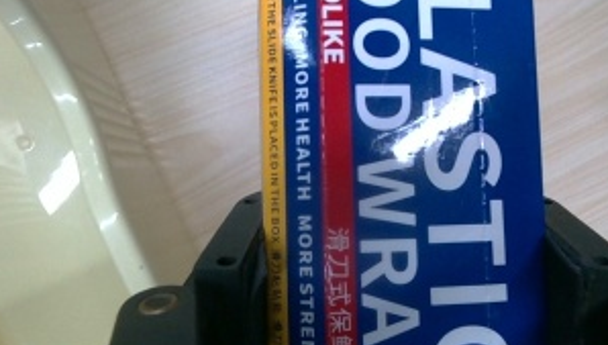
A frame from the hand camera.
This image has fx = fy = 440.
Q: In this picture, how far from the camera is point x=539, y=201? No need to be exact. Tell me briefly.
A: The distance from the camera to point x=539, y=201 is 0.08 m.
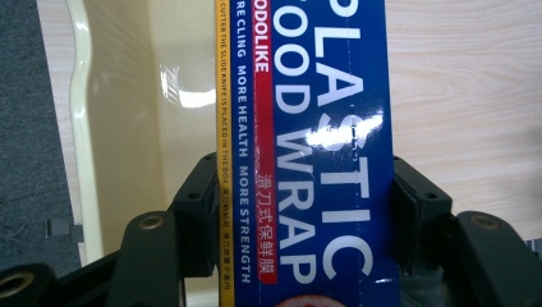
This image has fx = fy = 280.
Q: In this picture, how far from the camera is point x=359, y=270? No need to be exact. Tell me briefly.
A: The distance from the camera to point x=359, y=270 is 0.08 m.
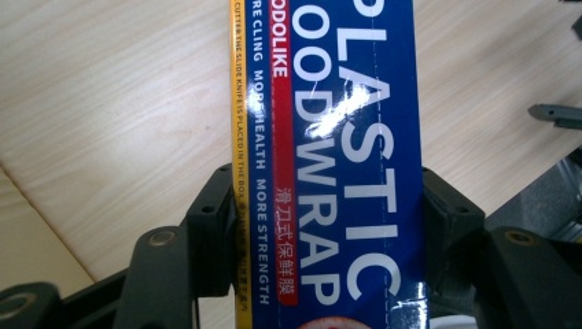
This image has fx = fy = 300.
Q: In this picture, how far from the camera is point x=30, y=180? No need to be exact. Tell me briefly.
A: The distance from the camera to point x=30, y=180 is 0.22 m.
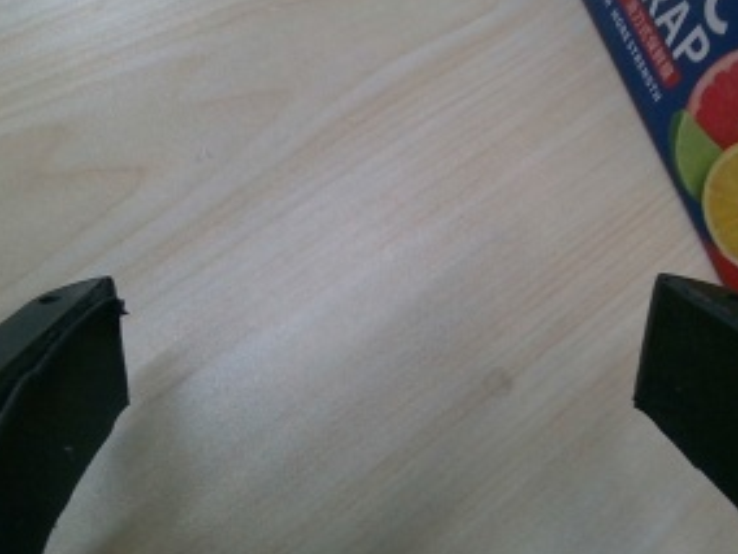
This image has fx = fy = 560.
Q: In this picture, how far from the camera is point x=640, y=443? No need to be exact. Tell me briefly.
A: The distance from the camera to point x=640, y=443 is 0.12 m.
